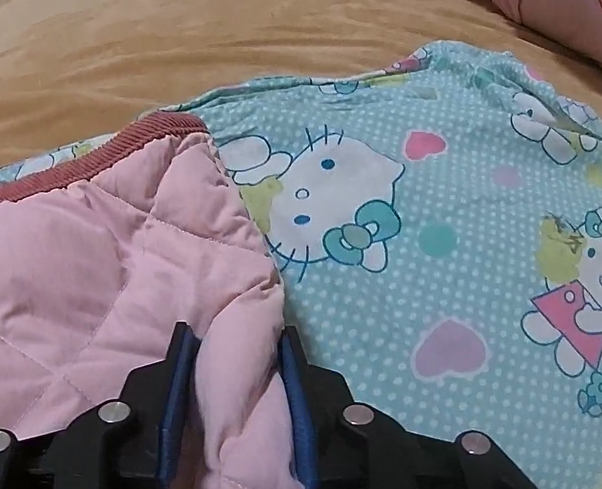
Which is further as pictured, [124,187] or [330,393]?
[124,187]

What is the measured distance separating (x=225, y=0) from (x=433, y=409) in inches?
20.01

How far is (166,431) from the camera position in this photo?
7.2 cm

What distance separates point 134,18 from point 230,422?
1.729ft

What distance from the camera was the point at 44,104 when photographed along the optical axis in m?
0.299

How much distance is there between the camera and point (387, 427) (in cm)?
7.6

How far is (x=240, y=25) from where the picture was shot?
1.236 feet

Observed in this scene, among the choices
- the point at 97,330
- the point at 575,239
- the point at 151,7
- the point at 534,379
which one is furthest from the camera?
the point at 151,7

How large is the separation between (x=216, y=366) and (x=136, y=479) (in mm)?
49

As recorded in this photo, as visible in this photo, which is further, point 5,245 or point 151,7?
point 151,7

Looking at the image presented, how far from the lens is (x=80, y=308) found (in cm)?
13.3

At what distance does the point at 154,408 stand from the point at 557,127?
0.298 meters

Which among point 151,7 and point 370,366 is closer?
point 370,366

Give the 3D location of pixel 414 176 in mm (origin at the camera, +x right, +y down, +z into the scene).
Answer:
(66, -38, 221)

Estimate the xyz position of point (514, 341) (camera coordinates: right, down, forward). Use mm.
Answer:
(102, 44, 163)

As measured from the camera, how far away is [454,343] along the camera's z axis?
16.4 cm

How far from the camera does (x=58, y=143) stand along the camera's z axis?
257mm

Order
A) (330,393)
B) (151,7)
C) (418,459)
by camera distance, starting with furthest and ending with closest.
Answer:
(151,7) > (330,393) > (418,459)

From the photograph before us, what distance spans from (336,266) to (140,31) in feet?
1.288

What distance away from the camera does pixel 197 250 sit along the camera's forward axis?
14.5 cm

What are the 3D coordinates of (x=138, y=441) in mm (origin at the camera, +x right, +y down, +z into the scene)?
(-31, 40, 68)

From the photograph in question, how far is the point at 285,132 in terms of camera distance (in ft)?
0.801
